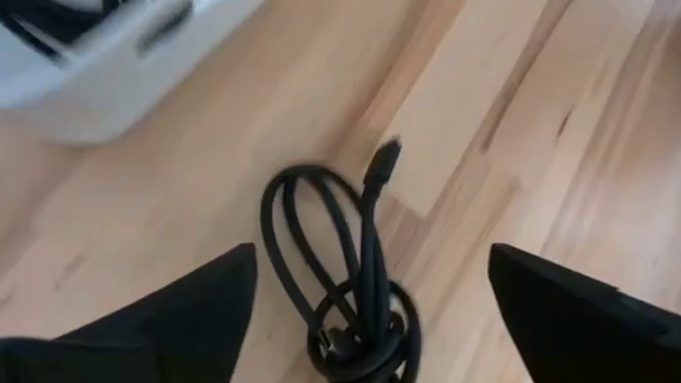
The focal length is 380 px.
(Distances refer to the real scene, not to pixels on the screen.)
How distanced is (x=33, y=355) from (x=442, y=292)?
18.3 cm

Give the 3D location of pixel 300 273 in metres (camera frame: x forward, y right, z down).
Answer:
(0.171, -0.018, 0.037)

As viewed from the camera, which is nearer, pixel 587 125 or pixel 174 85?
pixel 174 85

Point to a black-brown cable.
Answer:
(348, 313)

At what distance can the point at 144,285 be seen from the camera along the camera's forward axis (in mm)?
152

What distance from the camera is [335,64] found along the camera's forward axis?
0.19m

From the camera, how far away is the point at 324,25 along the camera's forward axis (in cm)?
19.1

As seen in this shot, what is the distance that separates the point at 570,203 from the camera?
23.6 centimetres

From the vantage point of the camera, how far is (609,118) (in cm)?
25.5

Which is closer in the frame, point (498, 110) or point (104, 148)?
point (104, 148)

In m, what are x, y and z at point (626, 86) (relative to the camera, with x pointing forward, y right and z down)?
(0.265, 0.202, -0.074)

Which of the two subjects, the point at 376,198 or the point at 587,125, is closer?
the point at 376,198

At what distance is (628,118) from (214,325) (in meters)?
0.30

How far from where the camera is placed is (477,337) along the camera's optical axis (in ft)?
0.66

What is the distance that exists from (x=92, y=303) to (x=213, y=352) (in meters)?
0.10

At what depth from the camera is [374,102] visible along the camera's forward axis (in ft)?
0.64

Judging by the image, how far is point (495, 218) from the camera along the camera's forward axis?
0.21m

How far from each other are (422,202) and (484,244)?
45 mm
